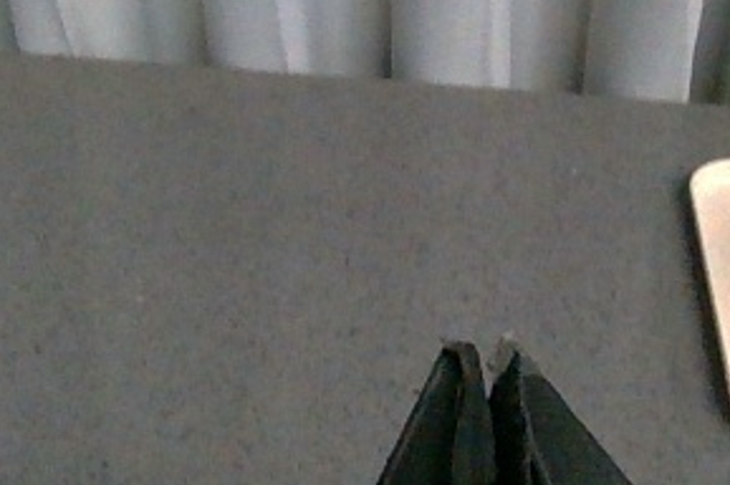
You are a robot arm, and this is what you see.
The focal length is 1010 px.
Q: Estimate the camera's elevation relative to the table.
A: It's 30.3 cm up.
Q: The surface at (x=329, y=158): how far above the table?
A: It's 0.0 cm up.
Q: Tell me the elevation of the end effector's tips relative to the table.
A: The tips are 23.4 cm up.
